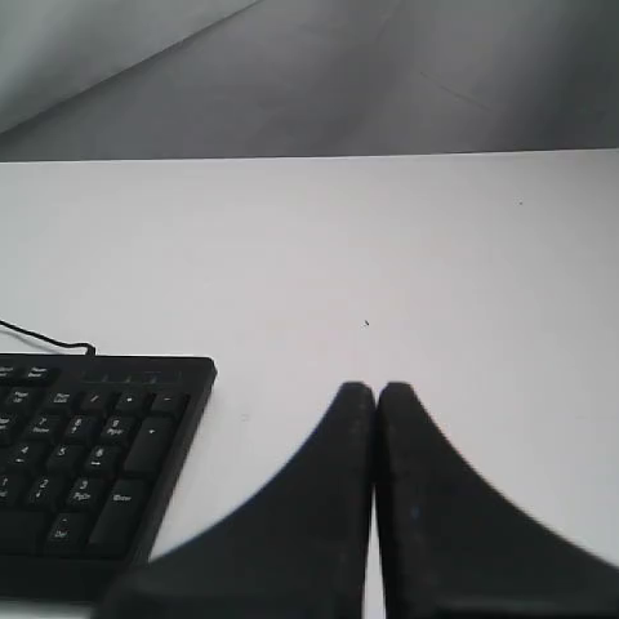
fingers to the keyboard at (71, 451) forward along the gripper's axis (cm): 17.0
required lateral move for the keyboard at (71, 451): left
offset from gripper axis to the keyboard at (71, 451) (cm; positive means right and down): [-14.7, 11.6]
